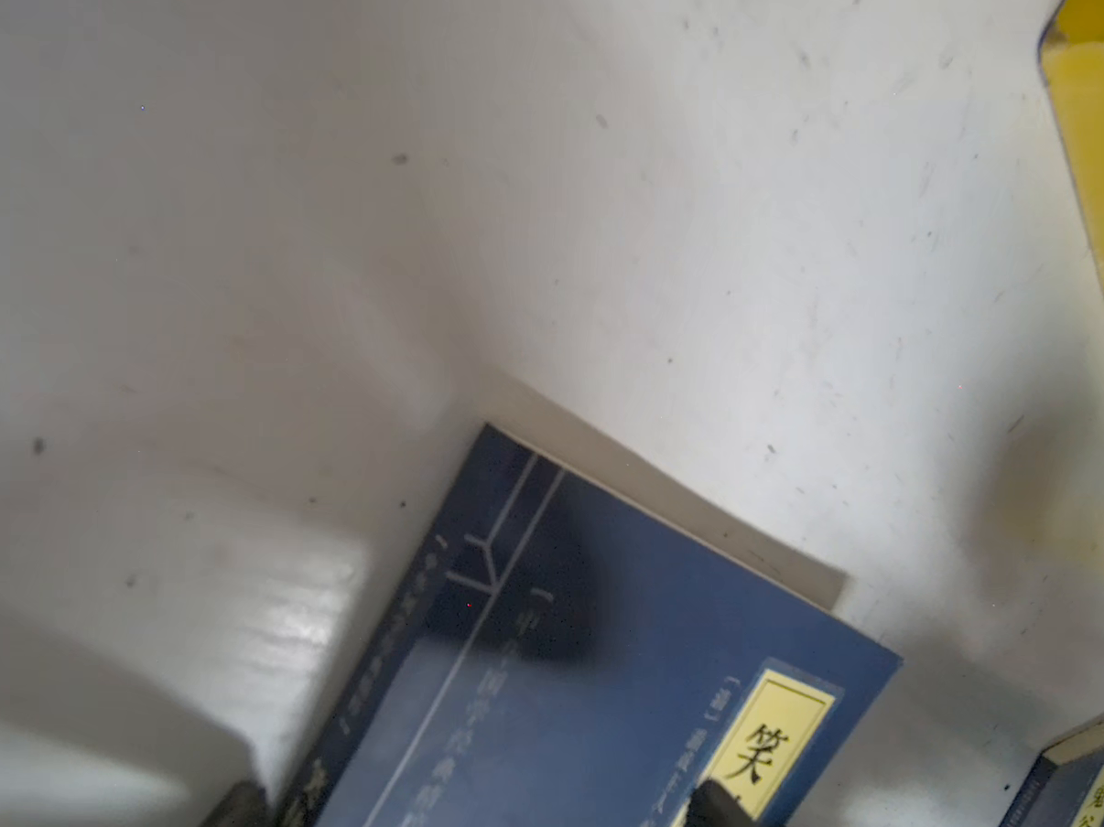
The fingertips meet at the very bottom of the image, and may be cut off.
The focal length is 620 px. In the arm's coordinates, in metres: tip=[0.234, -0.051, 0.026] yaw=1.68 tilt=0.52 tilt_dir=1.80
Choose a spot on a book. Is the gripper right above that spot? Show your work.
Book: pixel (585, 665)
Spot straight below the gripper: (445, 775)
Error right in the picture ≈ 0.027 m
Error up in the picture ≈ 0.010 m
Picture right, in the arm's axes = (cos(yaw), sin(yaw)) = (cos(1.68), sin(1.68)) = (-0.109, 0.994)
Picture up, in the arm's axes = (-sin(yaw), cos(yaw)) = (-0.994, -0.109)
Move = error right × picture right + error up × picture up = 0.027 × (-0.109, 0.994) + 0.010 × (-0.994, -0.109) = (-0.013, 0.026) m
Goal = tip + move = (0.234, -0.051) + (-0.013, 0.026) = (0.221, -0.025) m
Length of the move = √((-0.013)² + 0.026²) = 0.029 m
Lined up (within 0.02 m)? 0.029 ≥ 0.02, so no
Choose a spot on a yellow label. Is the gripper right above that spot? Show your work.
Yellow label: pixel (781, 714)
Spot straight below the gripper: (445, 775)
Error right in the picture ≈ 0.084 m
Error up in the picture ≈ -0.024 m, after correcting for the viewing angle (in raw pixels, the point is above the landing spot)
Picture right, in the arm's axes = (cos(yaw), sin(yaw)) = (cos(1.68), sin(1.68)) = (-0.109, 0.994)
Picture up, in the arm's axes = (-sin(yaw), cos(yaw)) = (-0.994, -0.109)
Move = error right × picture right + error up × picture up = 0.084 × (-0.109, 0.994) + (-0.024) × (-0.994, -0.109) = (0.015, 0.086) m
Goal = tip + move = (0.234, -0.051) + (0.015, 0.086) = (0.249, 0.035) m
Length of the move = √(0.015² + 0.086²) = 0.087 m
Lined up (within 0.02 m)? 0.087 ≥ 0.02, so no
